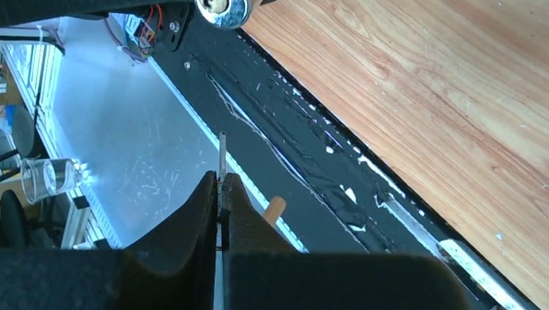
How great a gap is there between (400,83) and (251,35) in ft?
0.552

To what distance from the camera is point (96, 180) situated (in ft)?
2.418

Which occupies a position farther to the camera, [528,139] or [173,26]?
[173,26]

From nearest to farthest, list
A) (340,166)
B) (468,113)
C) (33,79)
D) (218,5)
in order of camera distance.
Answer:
1. (218,5)
2. (468,113)
3. (340,166)
4. (33,79)

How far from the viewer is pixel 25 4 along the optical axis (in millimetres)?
143

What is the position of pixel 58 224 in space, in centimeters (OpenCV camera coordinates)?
(-181.0, 58.8, 320.9)

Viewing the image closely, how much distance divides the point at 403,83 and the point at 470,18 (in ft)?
0.204

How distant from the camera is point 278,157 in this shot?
403mm

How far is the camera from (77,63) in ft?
2.358

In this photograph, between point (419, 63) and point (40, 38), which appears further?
point (40, 38)

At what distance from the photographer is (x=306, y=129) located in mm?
380

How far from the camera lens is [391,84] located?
12.44 inches

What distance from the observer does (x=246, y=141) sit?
43.5 cm

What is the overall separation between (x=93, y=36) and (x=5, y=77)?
2.450ft

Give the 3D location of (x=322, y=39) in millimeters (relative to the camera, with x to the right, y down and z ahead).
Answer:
(42, -103, 350)

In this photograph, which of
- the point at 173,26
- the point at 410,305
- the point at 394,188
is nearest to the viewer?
the point at 410,305

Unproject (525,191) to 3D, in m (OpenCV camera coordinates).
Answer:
(0.161, 0.023, 0.270)

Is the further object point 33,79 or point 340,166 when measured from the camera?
point 33,79

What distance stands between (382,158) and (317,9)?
14.2 centimetres

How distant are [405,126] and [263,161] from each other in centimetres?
15.8

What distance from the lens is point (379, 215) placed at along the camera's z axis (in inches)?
13.51

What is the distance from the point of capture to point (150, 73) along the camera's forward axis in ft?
1.795

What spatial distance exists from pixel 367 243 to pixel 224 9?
0.900 feet
